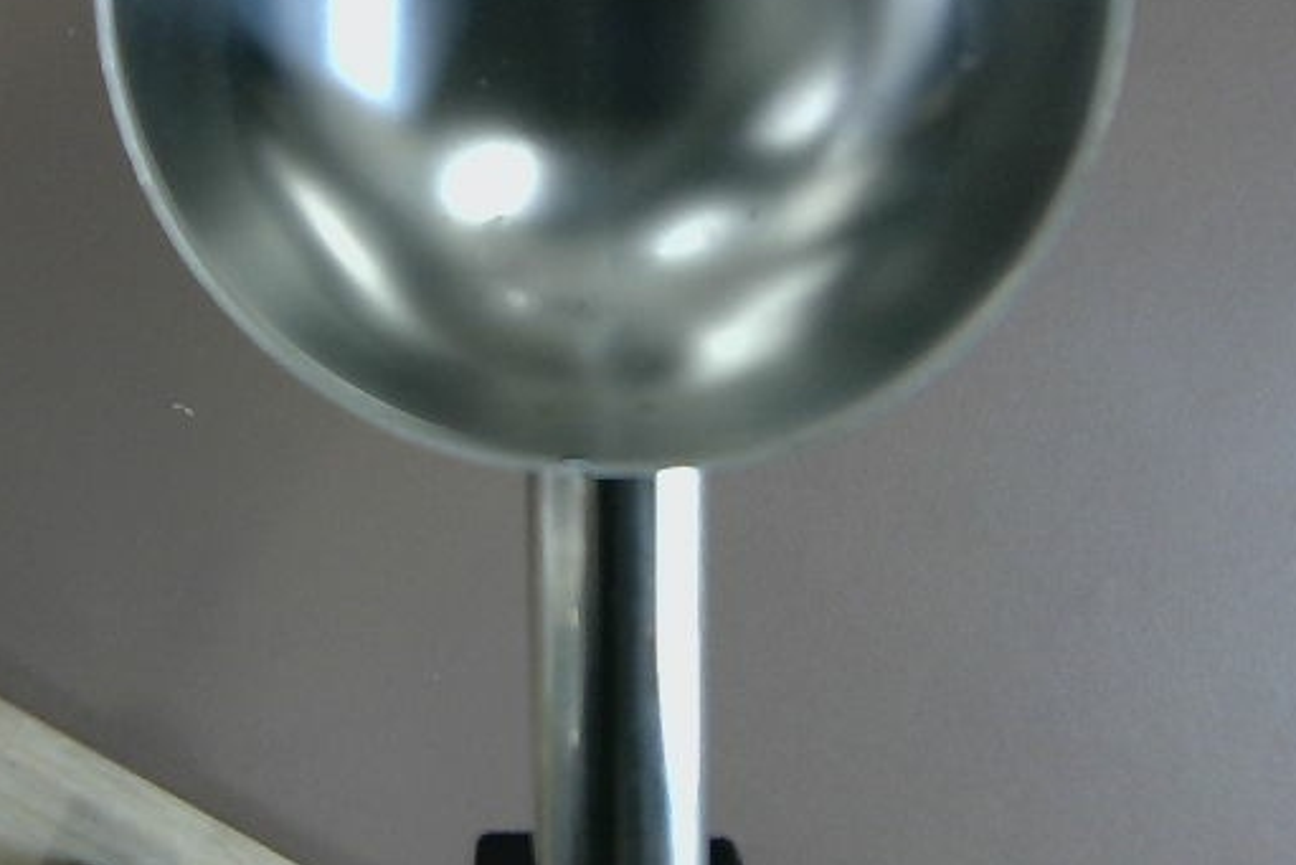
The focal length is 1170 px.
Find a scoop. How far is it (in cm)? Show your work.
Position in the image: (612, 39)
Endpoints: (191, 266), (1020, 266)
Span in the image = 1020 - 191 = 829 px
True span ~ 9.0 cm
Depth = focal length * true span / span in the image = 1170 * 9.0 / 829 = 12.7 cm
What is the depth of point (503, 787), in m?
0.325
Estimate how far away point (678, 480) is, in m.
0.111
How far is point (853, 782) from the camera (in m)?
0.330
